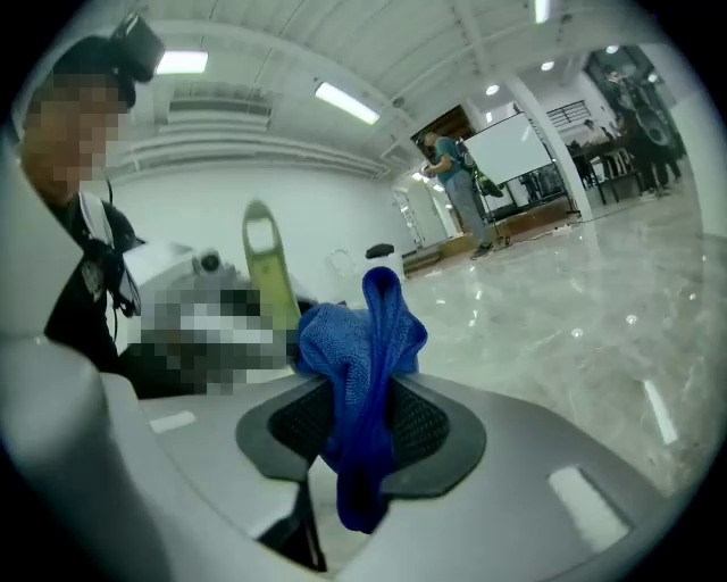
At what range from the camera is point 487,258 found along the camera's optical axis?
154.7 centimetres

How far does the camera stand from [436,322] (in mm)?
776

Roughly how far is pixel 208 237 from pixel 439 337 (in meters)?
2.258

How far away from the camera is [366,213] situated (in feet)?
11.306

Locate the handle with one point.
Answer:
[267,274]

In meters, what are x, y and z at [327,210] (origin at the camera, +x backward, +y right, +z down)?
(-2.731, -0.601, -1.211)

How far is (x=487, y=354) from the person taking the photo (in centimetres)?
41.0

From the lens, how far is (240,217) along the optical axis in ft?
5.677

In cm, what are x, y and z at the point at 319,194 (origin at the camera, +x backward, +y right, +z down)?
(-267.5, -74.0, -148.9)

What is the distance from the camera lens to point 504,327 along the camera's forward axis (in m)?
0.472

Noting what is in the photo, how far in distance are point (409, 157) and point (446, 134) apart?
45.96 inches

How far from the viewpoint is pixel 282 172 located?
2.227 metres

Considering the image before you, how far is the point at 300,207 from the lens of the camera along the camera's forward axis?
2368 mm

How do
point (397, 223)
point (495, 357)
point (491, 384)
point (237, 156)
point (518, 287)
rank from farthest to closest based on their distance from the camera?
point (397, 223) → point (237, 156) → point (518, 287) → point (495, 357) → point (491, 384)

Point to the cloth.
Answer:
[361,365]

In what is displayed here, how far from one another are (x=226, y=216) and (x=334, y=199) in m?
1.822

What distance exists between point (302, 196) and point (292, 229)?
651 millimetres

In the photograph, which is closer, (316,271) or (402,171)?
(316,271)
